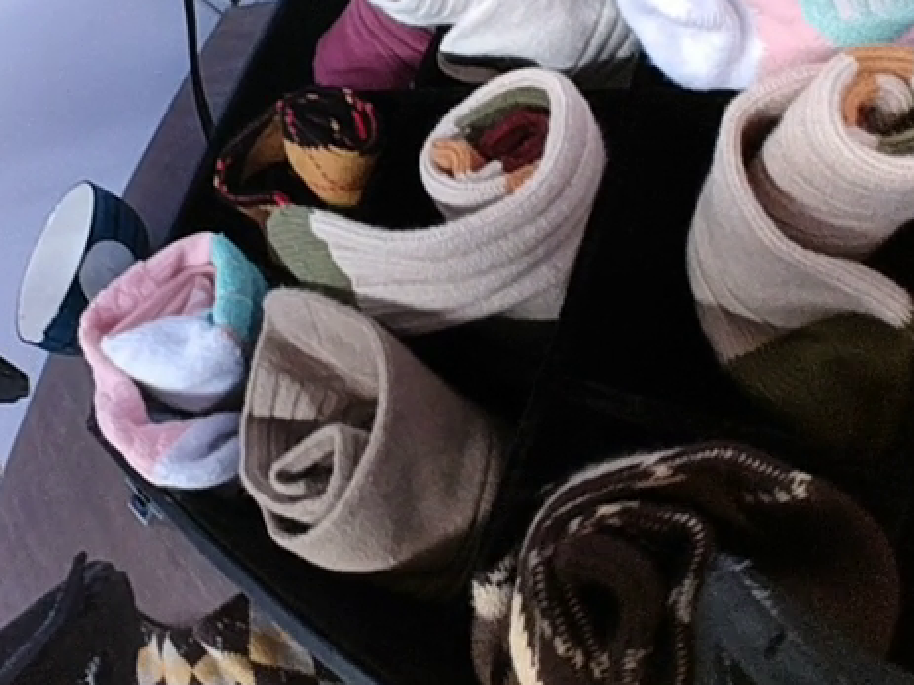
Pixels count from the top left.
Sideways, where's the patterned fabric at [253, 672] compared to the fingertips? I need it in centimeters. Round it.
left by 5 cm
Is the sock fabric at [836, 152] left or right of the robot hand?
right
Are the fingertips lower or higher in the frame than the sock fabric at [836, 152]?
lower
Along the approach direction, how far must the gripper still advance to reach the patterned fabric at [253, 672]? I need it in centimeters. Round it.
6 cm
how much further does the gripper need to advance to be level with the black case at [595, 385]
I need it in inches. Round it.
2 in
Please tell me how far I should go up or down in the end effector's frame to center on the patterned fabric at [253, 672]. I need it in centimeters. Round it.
down by 13 cm
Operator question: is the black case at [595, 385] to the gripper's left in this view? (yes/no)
no
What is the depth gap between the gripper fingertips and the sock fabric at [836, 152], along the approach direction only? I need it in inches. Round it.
1 in
